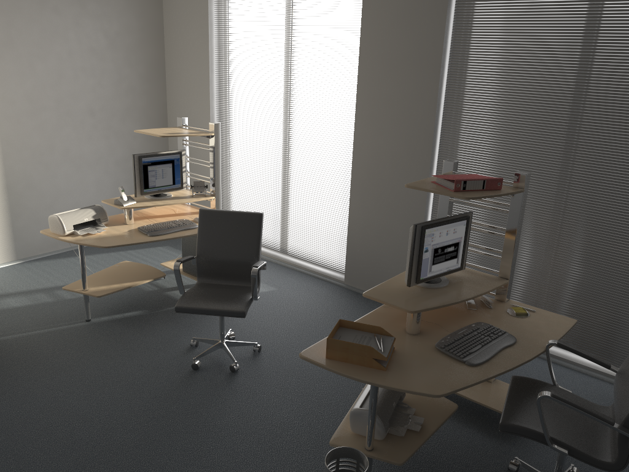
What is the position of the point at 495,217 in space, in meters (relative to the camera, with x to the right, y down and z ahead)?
(1.45, -0.15, 4.36)

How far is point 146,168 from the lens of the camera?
187 inches

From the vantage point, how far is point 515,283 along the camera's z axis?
172 inches

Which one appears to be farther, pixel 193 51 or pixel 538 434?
pixel 193 51

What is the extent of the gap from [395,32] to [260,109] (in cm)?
192

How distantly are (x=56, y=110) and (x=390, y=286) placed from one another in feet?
13.9

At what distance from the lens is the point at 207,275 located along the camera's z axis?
13.6 ft

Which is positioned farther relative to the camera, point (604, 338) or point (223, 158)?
point (223, 158)

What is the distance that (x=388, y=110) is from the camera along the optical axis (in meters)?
4.70

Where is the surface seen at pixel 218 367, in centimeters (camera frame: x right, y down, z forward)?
(-69, 95, 396)

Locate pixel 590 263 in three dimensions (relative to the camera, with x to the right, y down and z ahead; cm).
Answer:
(202, 20, 398)

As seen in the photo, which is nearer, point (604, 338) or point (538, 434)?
point (538, 434)

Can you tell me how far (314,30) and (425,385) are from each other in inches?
145

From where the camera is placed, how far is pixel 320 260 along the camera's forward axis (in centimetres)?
568

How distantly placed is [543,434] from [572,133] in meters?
2.25

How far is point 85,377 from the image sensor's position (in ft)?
12.3

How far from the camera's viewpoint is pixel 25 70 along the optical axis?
5.31m

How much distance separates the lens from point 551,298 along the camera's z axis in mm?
4213

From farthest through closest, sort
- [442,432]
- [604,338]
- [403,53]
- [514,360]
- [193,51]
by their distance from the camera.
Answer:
[193,51] → [403,53] → [604,338] → [442,432] → [514,360]

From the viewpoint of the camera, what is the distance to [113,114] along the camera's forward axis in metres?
6.13

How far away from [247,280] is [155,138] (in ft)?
10.7

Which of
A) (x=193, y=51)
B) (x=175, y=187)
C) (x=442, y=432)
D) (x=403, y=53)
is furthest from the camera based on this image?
(x=193, y=51)

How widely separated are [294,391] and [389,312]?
947mm
